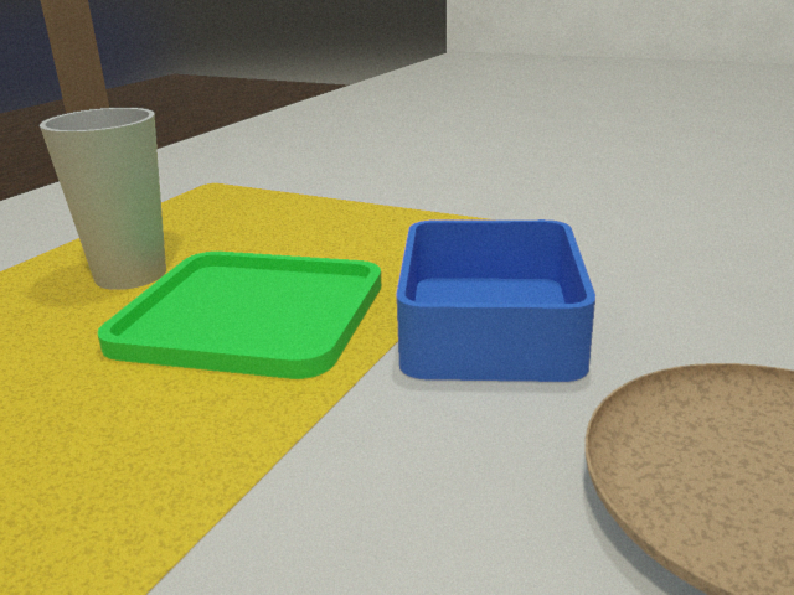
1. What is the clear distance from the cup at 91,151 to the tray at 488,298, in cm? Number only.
17.0
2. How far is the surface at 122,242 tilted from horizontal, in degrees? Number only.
85
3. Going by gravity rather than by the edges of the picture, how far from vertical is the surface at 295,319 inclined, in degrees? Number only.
90
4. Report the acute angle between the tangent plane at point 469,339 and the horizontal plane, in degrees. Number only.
90
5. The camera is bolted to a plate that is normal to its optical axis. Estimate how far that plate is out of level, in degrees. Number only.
64
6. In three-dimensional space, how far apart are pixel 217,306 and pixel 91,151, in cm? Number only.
12.0
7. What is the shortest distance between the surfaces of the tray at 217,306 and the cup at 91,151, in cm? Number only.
1.4
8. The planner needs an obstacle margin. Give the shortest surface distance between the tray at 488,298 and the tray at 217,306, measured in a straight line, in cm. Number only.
1.9
